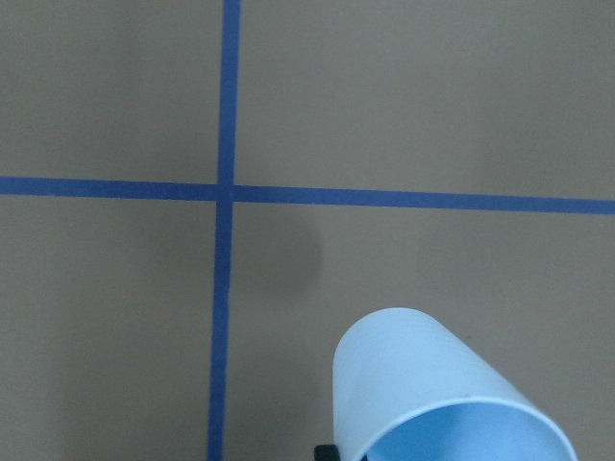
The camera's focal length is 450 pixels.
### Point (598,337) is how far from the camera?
32.1 centimeters

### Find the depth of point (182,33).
25.7 centimeters

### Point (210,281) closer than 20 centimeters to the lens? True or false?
false

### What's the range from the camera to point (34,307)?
26.0 centimeters

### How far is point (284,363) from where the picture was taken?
28.7 centimeters

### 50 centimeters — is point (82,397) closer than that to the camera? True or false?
true

